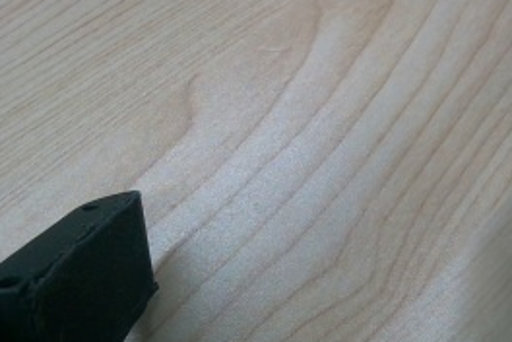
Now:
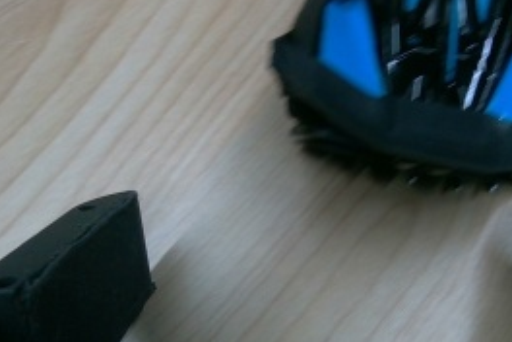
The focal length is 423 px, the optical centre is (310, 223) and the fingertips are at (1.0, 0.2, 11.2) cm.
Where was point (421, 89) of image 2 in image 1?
out of view
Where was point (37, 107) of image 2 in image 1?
[308, 119]
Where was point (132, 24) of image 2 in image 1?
[394, 44]
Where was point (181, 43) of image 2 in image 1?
[445, 71]
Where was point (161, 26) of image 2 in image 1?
[423, 50]
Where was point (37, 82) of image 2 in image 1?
[305, 93]
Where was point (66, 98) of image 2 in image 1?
[336, 113]
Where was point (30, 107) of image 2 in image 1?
[300, 118]
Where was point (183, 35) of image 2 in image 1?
[446, 63]
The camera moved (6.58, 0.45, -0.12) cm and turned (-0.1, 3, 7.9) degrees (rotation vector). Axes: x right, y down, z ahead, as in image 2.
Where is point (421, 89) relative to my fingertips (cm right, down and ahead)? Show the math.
In image 1: out of view, so can't triangulate
Depth ≈ 8.4 cm
Right of the camera = (x - centre x) × depth / focal length = (421 - 310) × 8.4 / 423 = 2.2 cm
Down from the camera = (y - centre y) × depth / focal length = (89 - 223) × 8.4 / 423 = -2.7 cm
Offset = (right, down, depth) - fingertips = (2.2, -2.7, 8.4) - (1.0, 0.2, 11.2) = (1.2, -2.9, -2.8) cm
Between the fingers? no
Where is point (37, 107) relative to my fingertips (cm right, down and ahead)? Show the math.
In image 1: (308, 119)
Lens distortion: small
With the camera's turn undone = (308, 119) rotated by (0.1, -3, -7.9) degrees = (272, 121)
Disparity in x = 272 - 37 = 235 px
Pixels from centre = 272 - 310 = -38 px
Depth = (focal length × move right - pixels from centre × move ahead) / disparity = (423 × 6.58 - (-38) × (-0.12)) / 235 = (2783.34 - 4.56) / 235 = 2778.78 / 235 = 11.8 cm
Right of the camera = (x - centre x) × depth / focal length = (37 - 310) × 11.8 / 423 = -7.6 cm
Down from the camera = (y - centre y) × depth / focal length = (107 - 223) × 11.8 / 423 = -3.2 cm
Offset = (right, down, depth) - fingertips = (-7.6, -3.2, 11.8) - (1.0, 0.2, 11.2) = (-8.6, -3.4, 0.6) cm
Between the fingers? no
